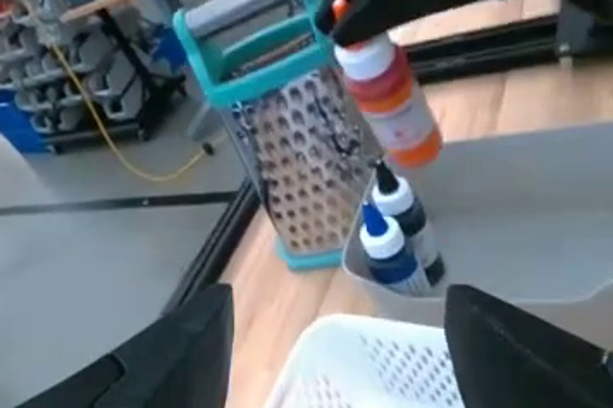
Operator: Moving the grey bin at (x=541, y=200) horizontally to reach the grater at (x=271, y=80): right or left?
a. right b. left
Robot: b.
Operator: Which direction in the image, down or up, should the grater at (x=271, y=80) be moved toward the grey bin at (x=541, y=200)?
a. down b. up
Robot: a.
Operator: Would the fingertips overshoot the grater at (x=271, y=80) if the gripper advanced 54cm?
a. Yes b. No
Robot: a.
